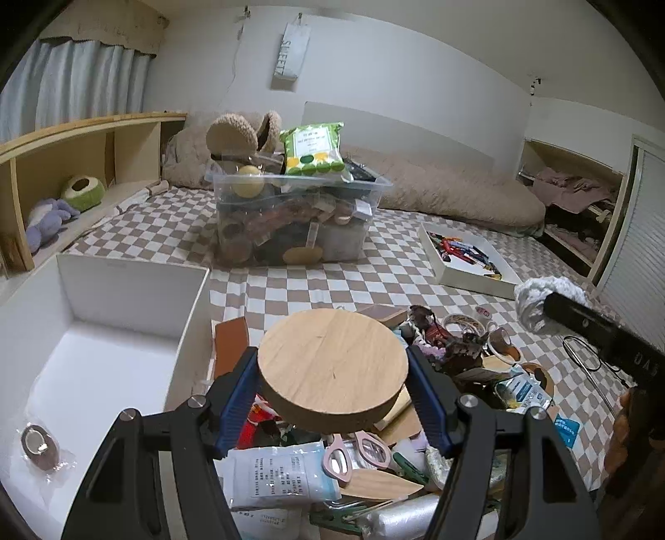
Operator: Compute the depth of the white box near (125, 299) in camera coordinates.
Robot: 25.6 cm
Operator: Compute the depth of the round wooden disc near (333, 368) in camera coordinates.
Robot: 9.9 cm
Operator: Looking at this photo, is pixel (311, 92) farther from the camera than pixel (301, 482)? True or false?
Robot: True
